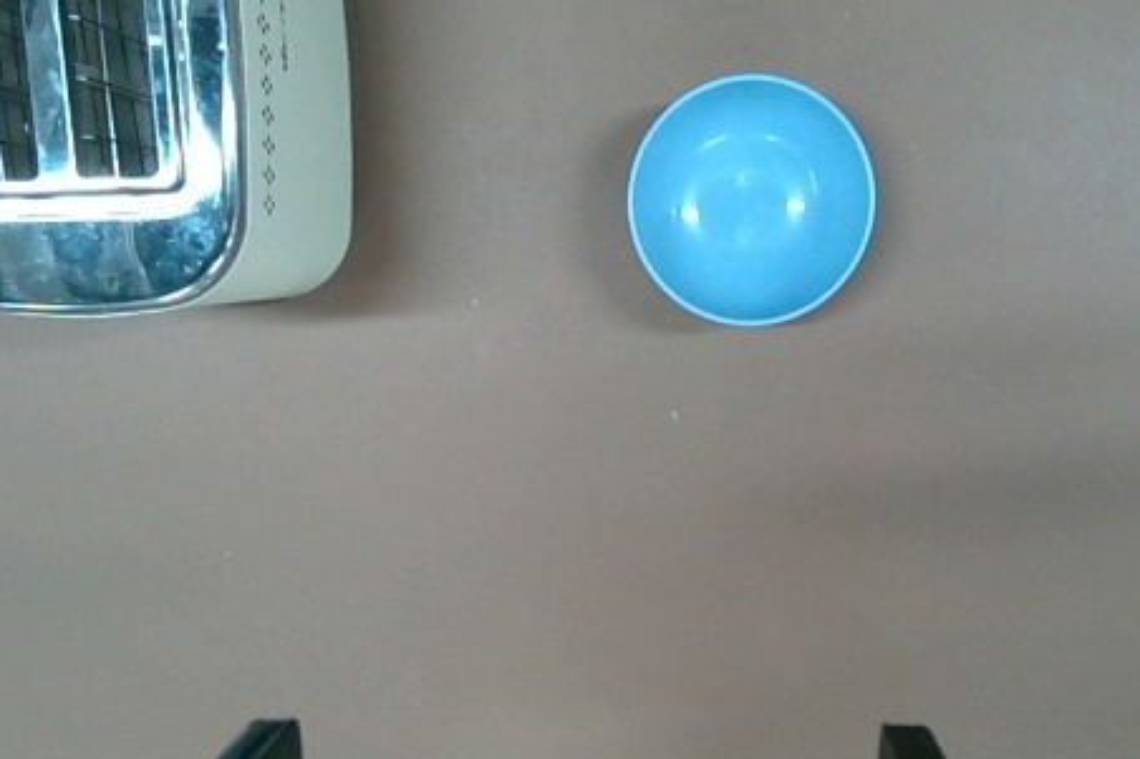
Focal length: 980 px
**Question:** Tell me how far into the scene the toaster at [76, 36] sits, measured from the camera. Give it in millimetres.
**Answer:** It's 431 mm away.

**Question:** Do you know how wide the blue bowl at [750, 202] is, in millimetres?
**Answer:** Probably around 138 mm.

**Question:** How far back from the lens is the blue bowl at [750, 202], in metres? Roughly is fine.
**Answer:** Approximately 0.56 m.

